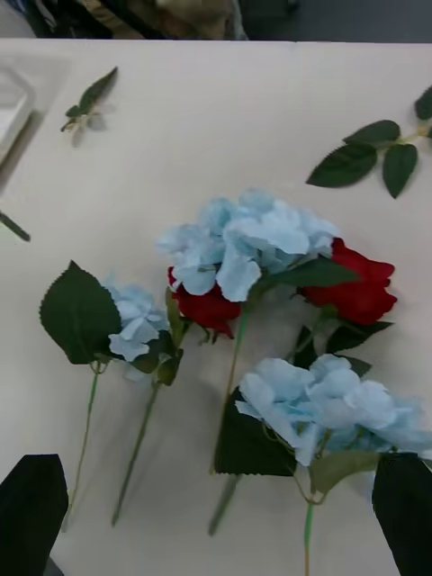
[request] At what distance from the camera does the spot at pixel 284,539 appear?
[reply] 322 millimetres.
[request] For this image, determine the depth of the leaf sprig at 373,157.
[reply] 375 millimetres.
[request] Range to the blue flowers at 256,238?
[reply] 285 millimetres.
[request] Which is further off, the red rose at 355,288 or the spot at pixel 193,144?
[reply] The spot at pixel 193,144.
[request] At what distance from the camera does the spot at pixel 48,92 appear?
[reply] 712 millimetres.
